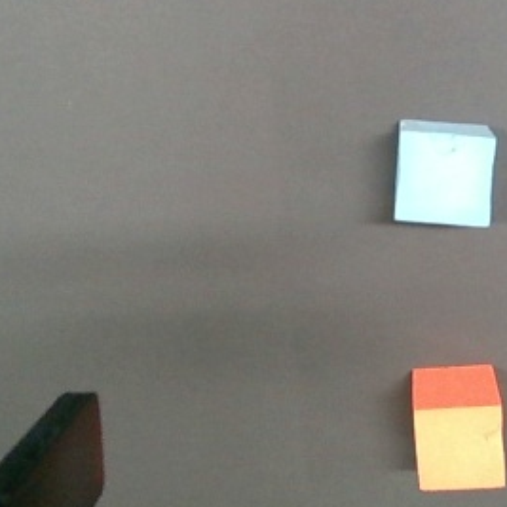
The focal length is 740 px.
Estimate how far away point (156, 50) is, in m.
0.525
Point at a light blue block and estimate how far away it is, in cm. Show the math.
Location: (445, 160)
Edges: (441, 223), (448, 124)
Span in pixels = √((448 − 441)² + (223 − 124)²) = 99 px
Real span ≈ 6.5 cm
Depth = focal length × real span ÷ span in pixels = 740 × 6.5 ÷ 99 = 48.6 cm
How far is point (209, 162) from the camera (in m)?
0.539
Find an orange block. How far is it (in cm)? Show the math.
Location: (456, 401)
Edges: (455, 366), (461, 489)
Span in pixels = √((461 − 455)² + (489 − 366)²) = 123 px
Real span ≈ 8.5 cm
Depth = focal length × real span ÷ span in pixels = 740 × 8.5 ÷ 123 = 51.1 cm
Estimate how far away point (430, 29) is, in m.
0.511
